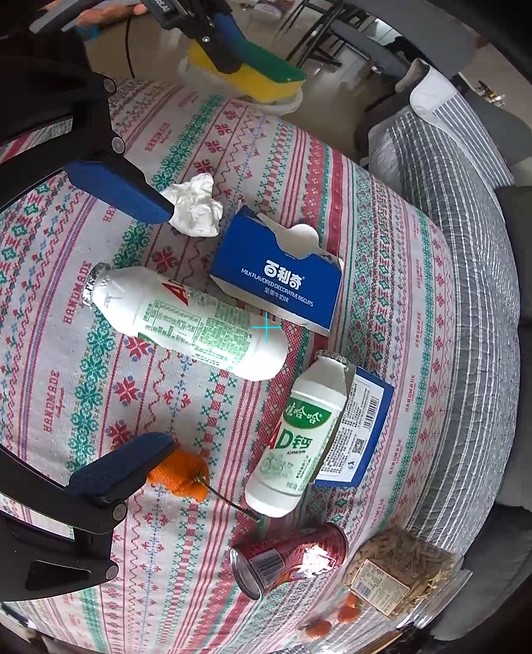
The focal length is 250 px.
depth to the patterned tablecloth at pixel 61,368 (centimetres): 12
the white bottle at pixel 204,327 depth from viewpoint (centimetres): 12
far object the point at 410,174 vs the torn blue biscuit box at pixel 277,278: point at 410,174
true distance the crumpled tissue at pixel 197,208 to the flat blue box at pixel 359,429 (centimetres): 19
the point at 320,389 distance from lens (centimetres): 15
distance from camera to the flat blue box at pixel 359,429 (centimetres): 16
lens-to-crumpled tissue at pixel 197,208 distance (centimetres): 14
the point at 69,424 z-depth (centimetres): 12
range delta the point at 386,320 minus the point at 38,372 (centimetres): 10
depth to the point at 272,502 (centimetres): 13
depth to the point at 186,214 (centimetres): 14
